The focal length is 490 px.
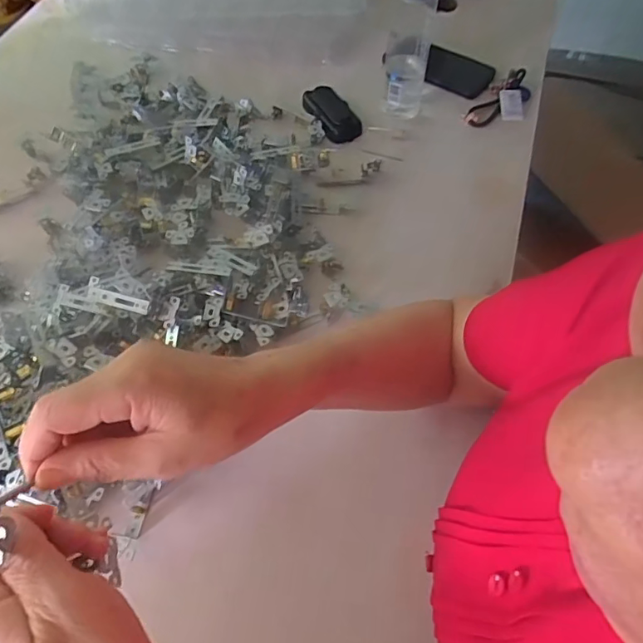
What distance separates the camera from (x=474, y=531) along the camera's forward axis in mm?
310

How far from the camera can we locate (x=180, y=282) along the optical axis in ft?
1.790

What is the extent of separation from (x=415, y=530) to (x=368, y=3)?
86.1 cm

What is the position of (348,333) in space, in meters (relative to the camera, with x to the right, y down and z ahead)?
(0.021, 0.009, 0.376)

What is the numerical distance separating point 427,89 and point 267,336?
0.491 m

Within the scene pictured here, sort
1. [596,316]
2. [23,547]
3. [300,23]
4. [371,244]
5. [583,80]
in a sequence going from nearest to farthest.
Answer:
1. [23,547]
2. [596,316]
3. [371,244]
4. [300,23]
5. [583,80]

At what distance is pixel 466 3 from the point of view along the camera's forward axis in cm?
88.5

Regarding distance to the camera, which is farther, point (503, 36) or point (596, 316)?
point (503, 36)

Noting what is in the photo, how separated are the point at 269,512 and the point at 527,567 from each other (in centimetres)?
24.0

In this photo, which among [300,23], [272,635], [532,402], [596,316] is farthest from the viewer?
[300,23]

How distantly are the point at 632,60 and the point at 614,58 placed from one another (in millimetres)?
70

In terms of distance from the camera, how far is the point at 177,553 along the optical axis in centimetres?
42.5

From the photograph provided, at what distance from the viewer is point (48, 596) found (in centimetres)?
23.9

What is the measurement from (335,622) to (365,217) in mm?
449

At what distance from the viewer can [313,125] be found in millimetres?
692

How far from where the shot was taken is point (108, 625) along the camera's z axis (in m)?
0.249

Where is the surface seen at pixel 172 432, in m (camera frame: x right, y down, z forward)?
(-0.080, 0.060, 0.263)

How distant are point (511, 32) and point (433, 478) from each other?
38.74 inches

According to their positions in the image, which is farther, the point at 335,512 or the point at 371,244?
the point at 371,244

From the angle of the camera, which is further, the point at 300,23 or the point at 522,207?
the point at 300,23

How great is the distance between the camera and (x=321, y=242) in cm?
59.2

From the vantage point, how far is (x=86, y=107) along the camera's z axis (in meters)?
0.729

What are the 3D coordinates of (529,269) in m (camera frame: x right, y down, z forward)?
(0.441, -0.110, 1.037)
